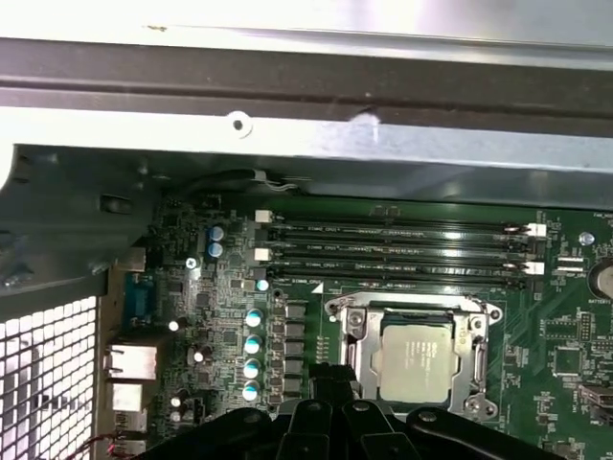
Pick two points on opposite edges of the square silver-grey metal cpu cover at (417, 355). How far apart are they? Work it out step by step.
True size ≈ 8.3 cm
Endpoints: (340, 352), (486, 359)
Size in the image = √((486 - 340)² + (359 - 352)²) = 146 px
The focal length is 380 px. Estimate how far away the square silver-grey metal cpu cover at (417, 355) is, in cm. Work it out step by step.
Depth = focal length · true size / size in the image = 380 · 8.3 / 146 = 21.6 cm
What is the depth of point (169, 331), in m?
0.212
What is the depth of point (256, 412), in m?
0.103
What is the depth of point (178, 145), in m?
0.069
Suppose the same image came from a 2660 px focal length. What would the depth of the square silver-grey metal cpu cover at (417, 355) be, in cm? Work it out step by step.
Depth = focal length · true size / size in the image = 2660 · 8.3 / 146 = 151.2 cm
